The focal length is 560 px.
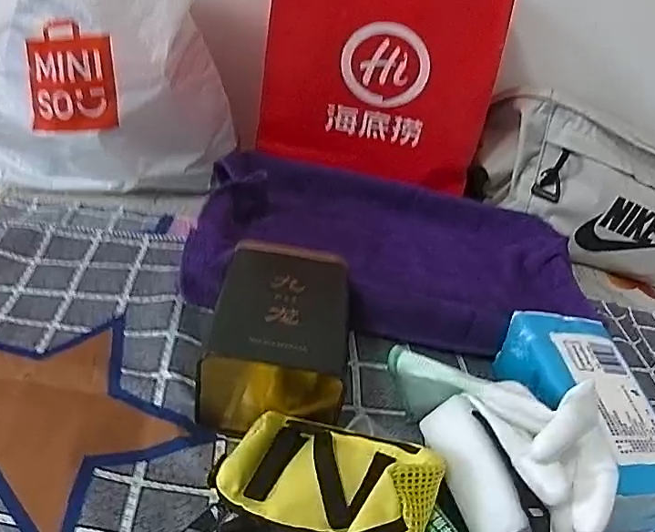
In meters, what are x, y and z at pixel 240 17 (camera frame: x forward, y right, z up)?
(0.592, -0.088, 0.287)

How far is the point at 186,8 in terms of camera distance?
0.43m

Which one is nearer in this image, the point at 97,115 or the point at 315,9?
the point at 97,115

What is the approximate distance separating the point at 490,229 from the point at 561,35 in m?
0.29

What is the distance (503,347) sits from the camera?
400mm

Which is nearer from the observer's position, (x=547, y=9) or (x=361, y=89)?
(x=361, y=89)

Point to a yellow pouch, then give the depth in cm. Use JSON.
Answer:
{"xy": [328, 490], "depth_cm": 24.8}

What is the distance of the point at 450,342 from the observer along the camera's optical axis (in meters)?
0.41

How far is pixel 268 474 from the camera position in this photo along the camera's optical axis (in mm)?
258

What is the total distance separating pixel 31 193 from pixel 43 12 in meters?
0.18

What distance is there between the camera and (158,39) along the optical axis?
0.42 m

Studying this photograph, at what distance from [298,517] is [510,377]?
210mm

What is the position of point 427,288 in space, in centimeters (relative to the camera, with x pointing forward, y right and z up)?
(48.2, 8.7, -1.8)

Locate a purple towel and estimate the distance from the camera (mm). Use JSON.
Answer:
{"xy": [385, 265], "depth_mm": 496}

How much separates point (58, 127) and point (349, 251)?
0.28 m

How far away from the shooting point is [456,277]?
50.8 cm

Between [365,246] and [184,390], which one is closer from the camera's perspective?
[184,390]

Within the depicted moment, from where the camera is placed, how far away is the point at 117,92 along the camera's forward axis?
438 millimetres

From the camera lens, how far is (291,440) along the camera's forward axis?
0.28m
